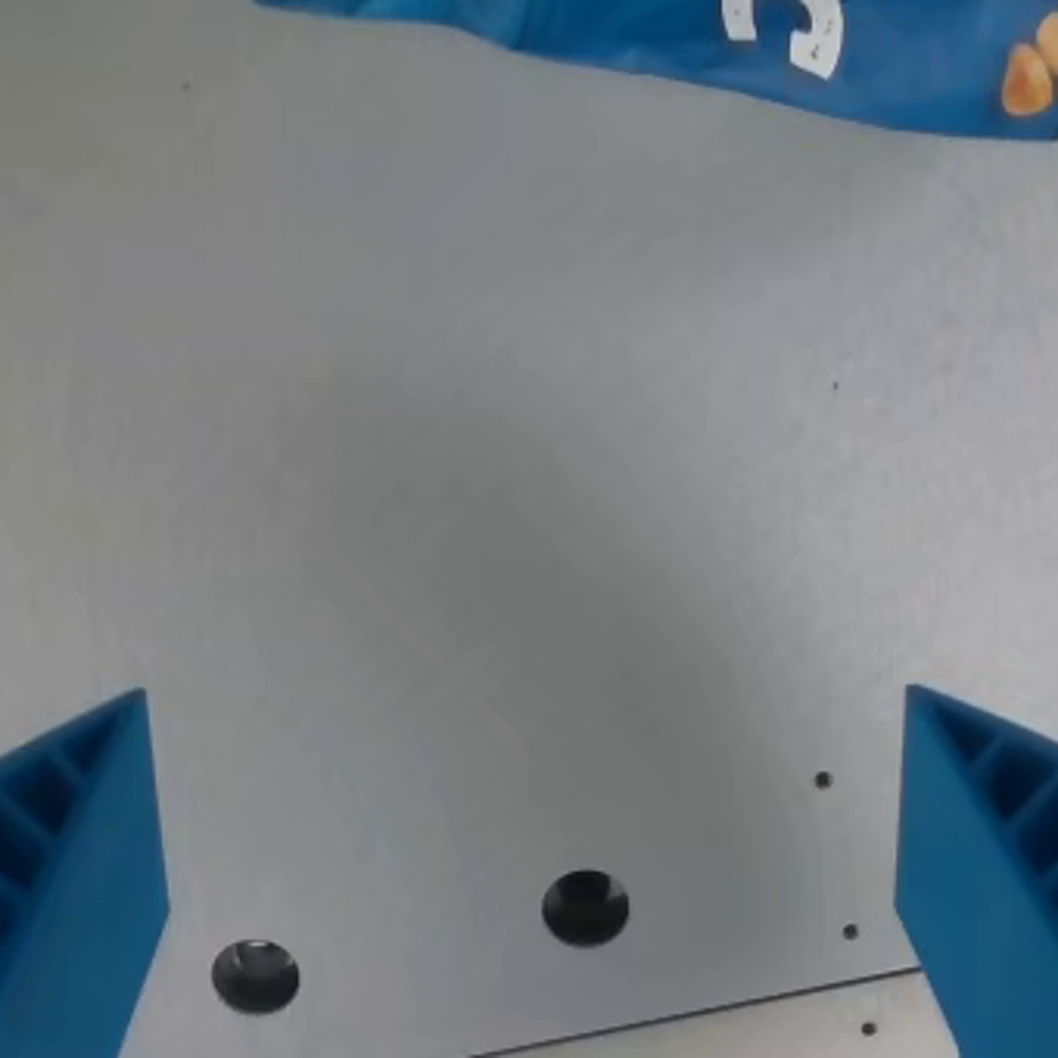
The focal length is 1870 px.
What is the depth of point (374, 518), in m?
0.35
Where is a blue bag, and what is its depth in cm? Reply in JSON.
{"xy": [698, 20], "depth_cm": 29.7}
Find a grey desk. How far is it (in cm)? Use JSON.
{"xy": [468, 449], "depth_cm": 34.4}
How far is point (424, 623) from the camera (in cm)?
35.8
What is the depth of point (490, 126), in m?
0.32
